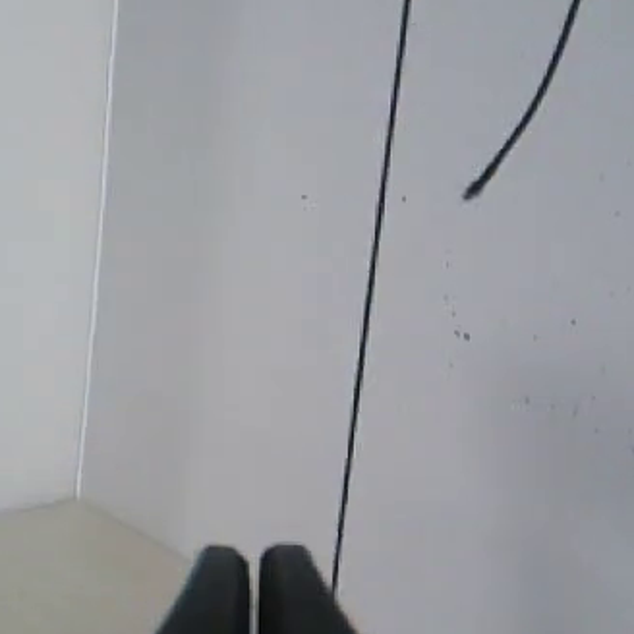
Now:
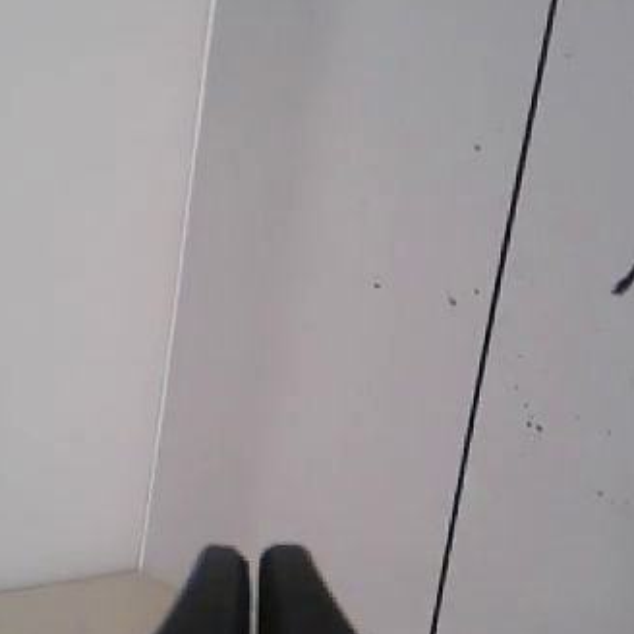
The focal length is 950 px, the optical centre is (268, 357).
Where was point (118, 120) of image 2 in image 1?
[28, 33]
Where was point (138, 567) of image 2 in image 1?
[76, 495]
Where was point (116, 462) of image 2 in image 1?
[48, 393]
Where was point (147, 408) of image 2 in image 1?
[78, 337]
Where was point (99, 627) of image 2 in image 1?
[38, 559]
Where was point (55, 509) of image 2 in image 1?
out of view
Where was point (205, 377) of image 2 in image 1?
[136, 303]
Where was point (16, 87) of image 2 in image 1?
out of view
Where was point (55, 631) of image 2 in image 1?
out of view
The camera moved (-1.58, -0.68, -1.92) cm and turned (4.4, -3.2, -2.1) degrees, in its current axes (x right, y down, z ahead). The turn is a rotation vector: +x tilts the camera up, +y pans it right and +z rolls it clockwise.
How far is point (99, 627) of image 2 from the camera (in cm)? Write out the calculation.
In image 1: (38, 559)
Lens distortion: small
Without the rotation = (38, 559) rotated by (-4.4, 3.2, 2.1) degrees = (81, 626)
Parallax in x = 81 − 99 = -18 px
Pixels from centre = 81 − 268 = -187 px
Depth = (focal length × move right − pixels from centre × move ahead) ÷ parallax = (950 × (-1.58) − (-187) × (-1.92)) ÷ (-18) = (-1501 − 359.04) ÷ (-18) = -1860.04 ÷ (-18) = 103.3 cm
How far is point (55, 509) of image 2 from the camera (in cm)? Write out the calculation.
In image 1: out of view, so can't triangulate
Depth by eye ≈ 106.9 cm
